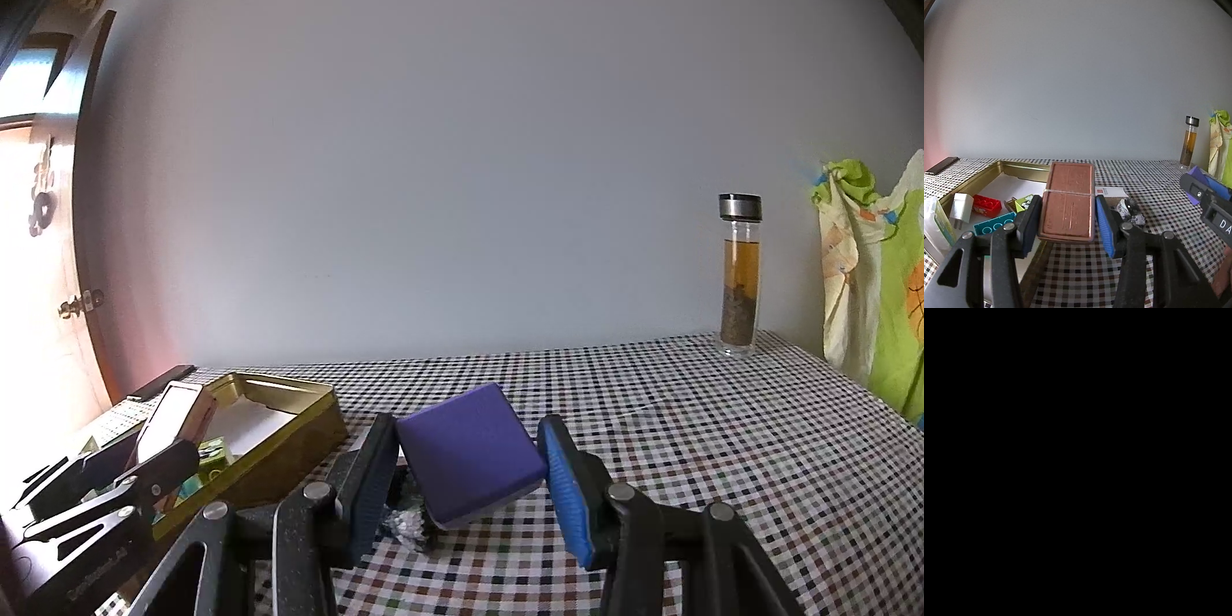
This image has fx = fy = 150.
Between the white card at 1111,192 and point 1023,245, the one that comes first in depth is point 1023,245.
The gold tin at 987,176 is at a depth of 28.3 centimetres.
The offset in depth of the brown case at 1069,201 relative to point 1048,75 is -31.7 centimetres.
